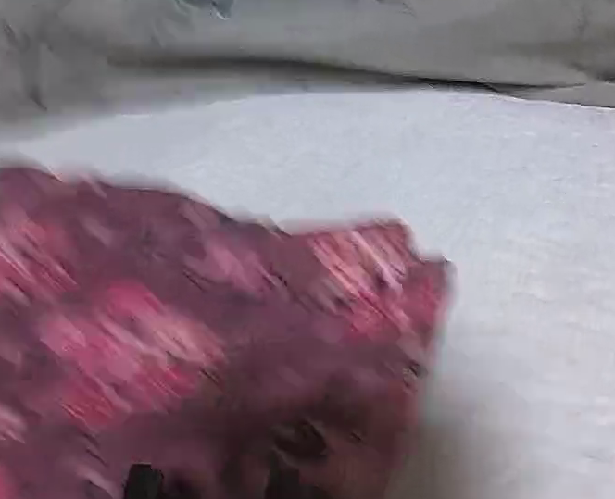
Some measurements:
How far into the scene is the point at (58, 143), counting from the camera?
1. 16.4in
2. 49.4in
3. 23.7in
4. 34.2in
1. 16.4in
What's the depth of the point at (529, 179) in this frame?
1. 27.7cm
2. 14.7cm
1. 27.7cm
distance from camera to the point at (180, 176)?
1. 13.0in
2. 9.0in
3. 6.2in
1. 13.0in
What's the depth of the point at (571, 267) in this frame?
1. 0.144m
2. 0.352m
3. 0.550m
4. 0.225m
4. 0.225m
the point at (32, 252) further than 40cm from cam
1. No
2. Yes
1. No
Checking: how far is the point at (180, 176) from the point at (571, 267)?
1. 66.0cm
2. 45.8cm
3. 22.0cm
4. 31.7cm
3. 22.0cm
